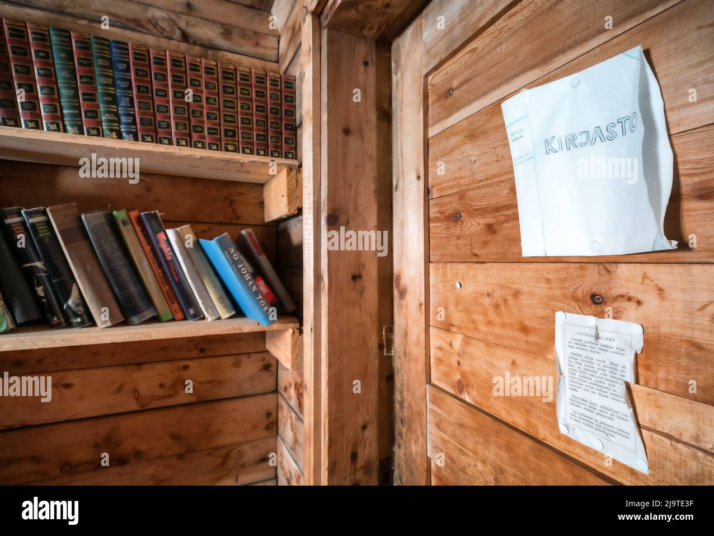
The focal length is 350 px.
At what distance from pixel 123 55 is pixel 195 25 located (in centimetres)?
37

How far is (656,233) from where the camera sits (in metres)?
0.41

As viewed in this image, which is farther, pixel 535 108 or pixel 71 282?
pixel 71 282

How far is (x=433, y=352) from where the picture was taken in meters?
0.81

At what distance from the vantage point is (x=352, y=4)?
812 mm

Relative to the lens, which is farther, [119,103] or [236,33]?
[236,33]

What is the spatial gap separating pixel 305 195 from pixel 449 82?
439 millimetres

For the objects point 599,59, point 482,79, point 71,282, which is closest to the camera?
point 599,59

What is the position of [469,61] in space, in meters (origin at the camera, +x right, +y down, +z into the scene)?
(0.22, -0.40, 0.69)

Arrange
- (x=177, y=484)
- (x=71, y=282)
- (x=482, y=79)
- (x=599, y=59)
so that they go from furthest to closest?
(x=177, y=484) > (x=71, y=282) > (x=482, y=79) > (x=599, y=59)

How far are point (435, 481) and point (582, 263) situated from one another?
0.60 meters

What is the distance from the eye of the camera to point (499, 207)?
0.61 metres

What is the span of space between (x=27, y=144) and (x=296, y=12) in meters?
0.81

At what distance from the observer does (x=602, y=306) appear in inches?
18.7

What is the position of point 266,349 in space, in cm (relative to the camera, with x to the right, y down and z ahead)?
(-33, 29, 128)

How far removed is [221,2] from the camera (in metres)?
1.18

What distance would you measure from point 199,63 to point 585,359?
44.0 inches

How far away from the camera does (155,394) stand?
1123mm

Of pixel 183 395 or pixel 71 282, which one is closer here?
pixel 71 282

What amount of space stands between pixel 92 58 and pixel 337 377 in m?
0.99

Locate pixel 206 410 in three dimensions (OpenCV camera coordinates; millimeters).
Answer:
(-508, 481, 1188)

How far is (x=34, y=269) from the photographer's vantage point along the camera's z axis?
2.72 feet

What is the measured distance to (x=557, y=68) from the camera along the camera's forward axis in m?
0.52
